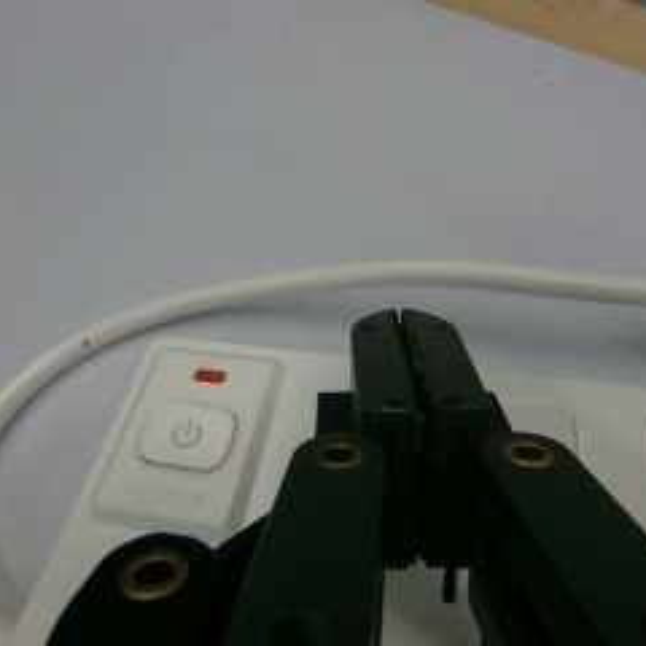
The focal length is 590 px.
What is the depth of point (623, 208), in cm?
18.1
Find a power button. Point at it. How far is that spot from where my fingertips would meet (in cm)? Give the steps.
Where the fingertips would meet: pixel (395, 356), depth ≈ 11.2 cm
Power button: pixel (189, 432), depth ≈ 11.4 cm
Ahead = object depth - fingertip depth = 11.4 - 11.2 = 0.2 cm
Right of the fingertips ≈ -4.0 cm
Down from the fingertips ≈ 1.5 cm
Straight-line distance = sqrt(ahead^2 + right^2 + down^2) = sqrt(0.2^2 + (-4.0)^2 + 1.5^2) = 4.3 cm
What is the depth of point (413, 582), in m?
0.08
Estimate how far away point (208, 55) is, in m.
0.26
